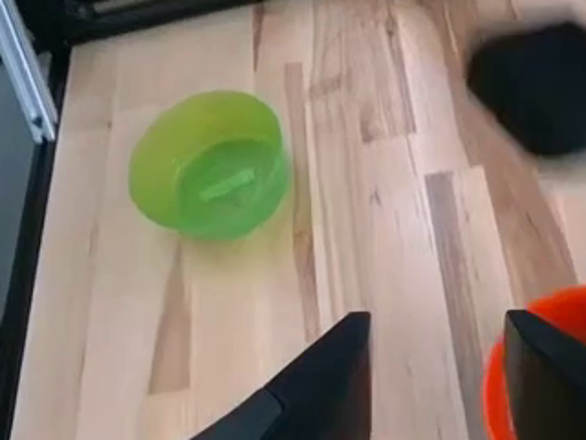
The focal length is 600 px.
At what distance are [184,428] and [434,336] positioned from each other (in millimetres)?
177

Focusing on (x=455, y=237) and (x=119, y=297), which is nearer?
(x=455, y=237)

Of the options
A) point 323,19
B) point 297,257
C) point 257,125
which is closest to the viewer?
point 297,257

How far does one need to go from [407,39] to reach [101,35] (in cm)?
30.0

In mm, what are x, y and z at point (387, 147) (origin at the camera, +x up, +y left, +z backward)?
(56, -74, -454)

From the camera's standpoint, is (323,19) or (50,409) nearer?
(50,409)

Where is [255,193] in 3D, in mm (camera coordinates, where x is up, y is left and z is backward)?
(20, 27, -466)

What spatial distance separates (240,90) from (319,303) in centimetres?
21.2

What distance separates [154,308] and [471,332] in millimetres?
230

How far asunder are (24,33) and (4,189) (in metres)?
1.399

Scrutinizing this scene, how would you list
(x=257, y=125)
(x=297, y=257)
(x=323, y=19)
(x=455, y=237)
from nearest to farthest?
(x=455, y=237), (x=297, y=257), (x=257, y=125), (x=323, y=19)

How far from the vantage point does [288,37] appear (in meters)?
0.539

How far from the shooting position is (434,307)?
1.266 ft

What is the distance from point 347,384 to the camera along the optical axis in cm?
7.5

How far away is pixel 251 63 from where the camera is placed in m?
0.537

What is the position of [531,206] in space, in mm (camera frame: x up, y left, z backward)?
(10, -167, -396)

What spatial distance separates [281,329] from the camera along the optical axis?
0.414 metres

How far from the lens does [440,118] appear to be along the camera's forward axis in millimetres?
451

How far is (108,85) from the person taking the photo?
0.577m

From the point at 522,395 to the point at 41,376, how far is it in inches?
17.16

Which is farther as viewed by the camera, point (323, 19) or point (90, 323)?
point (323, 19)

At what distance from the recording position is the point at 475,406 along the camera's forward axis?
35.0 centimetres

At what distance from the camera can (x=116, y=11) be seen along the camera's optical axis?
603 millimetres
